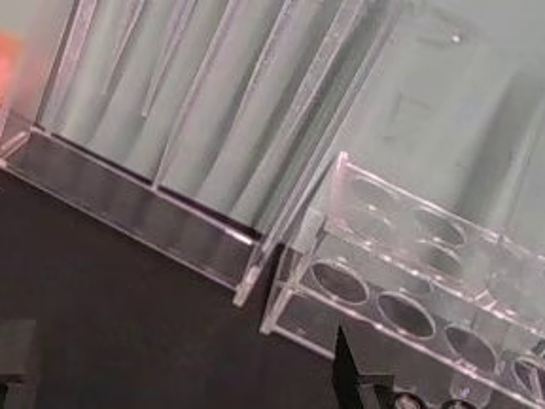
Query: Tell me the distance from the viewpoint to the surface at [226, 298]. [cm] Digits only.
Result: 38.8
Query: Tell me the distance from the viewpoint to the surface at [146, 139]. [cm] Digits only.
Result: 43.4
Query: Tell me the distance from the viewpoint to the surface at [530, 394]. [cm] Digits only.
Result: 40.5
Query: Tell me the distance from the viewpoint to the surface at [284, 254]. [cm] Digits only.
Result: 43.0
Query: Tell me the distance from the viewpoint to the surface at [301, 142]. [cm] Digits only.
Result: 42.0
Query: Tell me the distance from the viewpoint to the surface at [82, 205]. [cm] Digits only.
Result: 39.4
